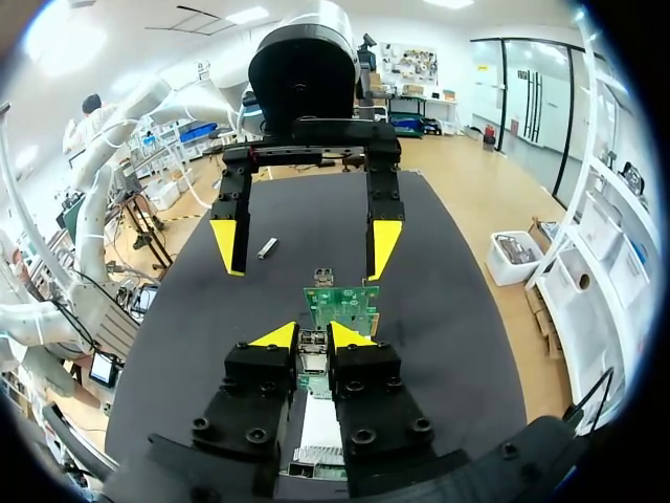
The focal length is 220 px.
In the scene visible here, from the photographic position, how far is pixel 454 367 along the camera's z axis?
8.92 inches

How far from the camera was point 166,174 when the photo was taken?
9.597 ft

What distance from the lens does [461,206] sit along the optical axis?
67.47 inches

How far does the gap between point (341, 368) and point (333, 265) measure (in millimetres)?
331

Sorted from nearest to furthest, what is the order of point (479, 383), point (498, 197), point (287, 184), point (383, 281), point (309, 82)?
point (309, 82) → point (479, 383) → point (383, 281) → point (287, 184) → point (498, 197)

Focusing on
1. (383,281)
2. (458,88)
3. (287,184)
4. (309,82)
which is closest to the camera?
(309,82)

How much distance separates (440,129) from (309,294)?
4.405 m

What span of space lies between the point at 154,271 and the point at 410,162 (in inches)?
119.55

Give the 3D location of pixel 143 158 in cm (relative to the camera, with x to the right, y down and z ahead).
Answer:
(-245.4, -119.6, 212.0)

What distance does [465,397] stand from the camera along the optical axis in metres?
0.190

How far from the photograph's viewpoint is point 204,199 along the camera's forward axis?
2.336 meters

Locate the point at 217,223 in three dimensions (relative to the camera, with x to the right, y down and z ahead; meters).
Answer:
(-0.074, -0.016, 0.143)

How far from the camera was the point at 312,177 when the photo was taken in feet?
2.232

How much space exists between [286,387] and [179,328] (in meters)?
0.374

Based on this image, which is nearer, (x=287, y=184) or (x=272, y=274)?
(x=272, y=274)

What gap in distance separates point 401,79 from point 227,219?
4.376m

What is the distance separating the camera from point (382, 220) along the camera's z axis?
0.138 metres

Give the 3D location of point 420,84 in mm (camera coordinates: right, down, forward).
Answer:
(1806, -2992, 2994)

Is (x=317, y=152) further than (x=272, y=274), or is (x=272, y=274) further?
(x=272, y=274)

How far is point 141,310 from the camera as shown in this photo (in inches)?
32.07

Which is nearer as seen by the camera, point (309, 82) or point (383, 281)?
point (309, 82)

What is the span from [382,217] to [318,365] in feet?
0.320

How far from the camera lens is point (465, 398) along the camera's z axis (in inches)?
7.43
